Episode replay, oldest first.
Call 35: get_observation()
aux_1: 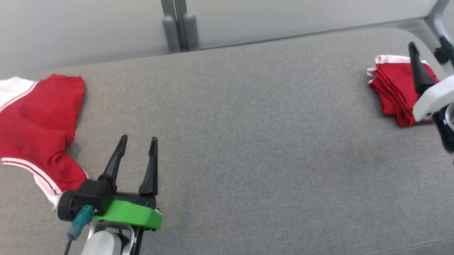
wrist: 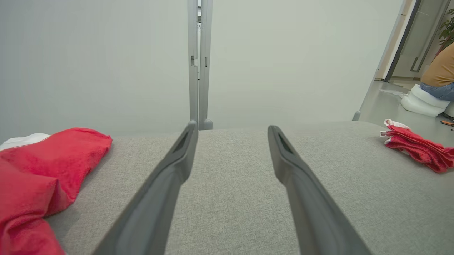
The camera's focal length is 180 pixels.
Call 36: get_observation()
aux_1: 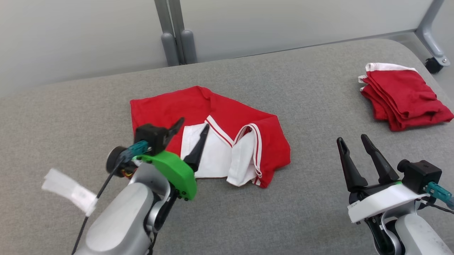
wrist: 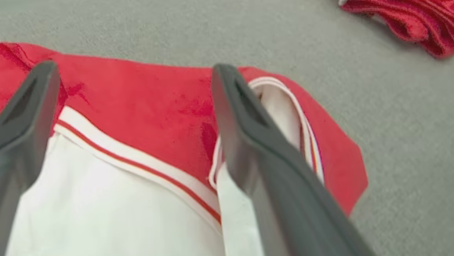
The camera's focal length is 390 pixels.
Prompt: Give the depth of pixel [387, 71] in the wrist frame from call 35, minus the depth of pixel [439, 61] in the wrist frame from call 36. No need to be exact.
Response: 3022 mm

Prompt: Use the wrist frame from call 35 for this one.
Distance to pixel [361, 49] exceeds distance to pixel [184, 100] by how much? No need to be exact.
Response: 145 mm

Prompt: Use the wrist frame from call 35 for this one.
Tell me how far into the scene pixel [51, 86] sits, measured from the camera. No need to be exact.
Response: 533 mm

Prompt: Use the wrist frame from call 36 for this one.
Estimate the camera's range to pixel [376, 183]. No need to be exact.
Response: 314 mm

